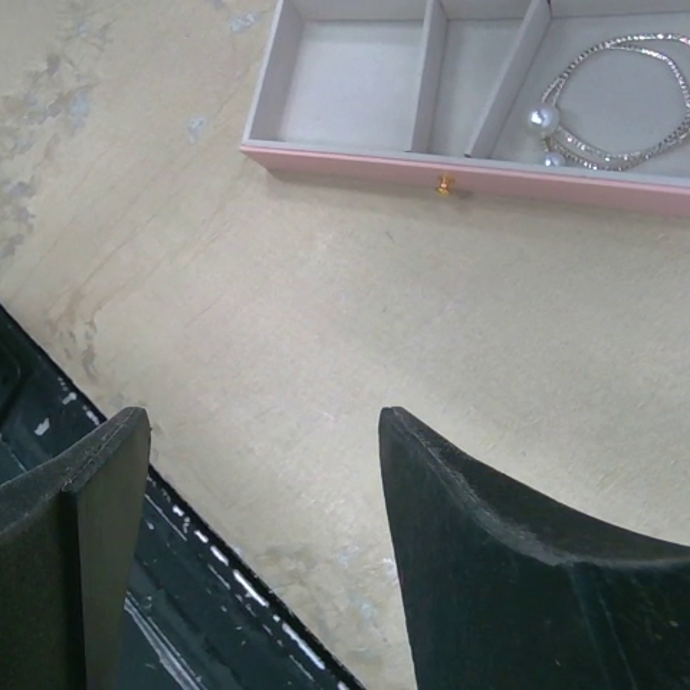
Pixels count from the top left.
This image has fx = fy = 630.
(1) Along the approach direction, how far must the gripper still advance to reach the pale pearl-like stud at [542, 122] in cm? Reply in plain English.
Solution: The approach depth from the fingertips to the pale pearl-like stud at [542, 122] is about 17.2 cm.
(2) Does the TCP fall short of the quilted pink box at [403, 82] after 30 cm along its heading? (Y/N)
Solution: N
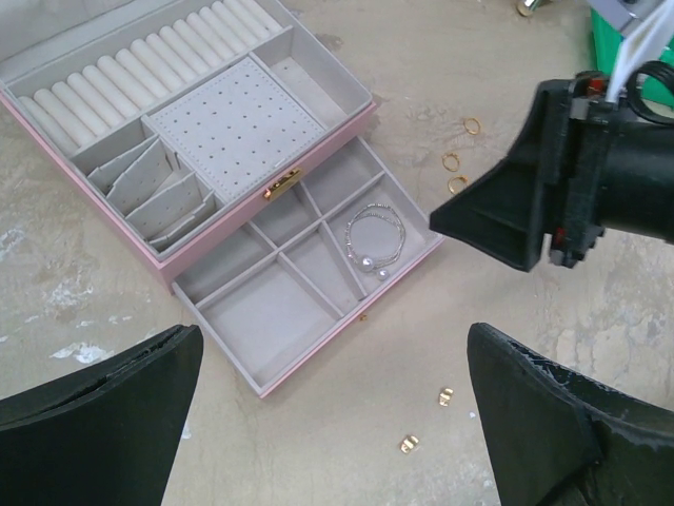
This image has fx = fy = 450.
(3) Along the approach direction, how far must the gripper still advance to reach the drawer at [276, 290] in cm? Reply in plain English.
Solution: The approach depth from the fingertips to the drawer at [276, 290] is about 16.3 cm.
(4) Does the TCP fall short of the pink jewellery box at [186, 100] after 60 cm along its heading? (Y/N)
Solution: N
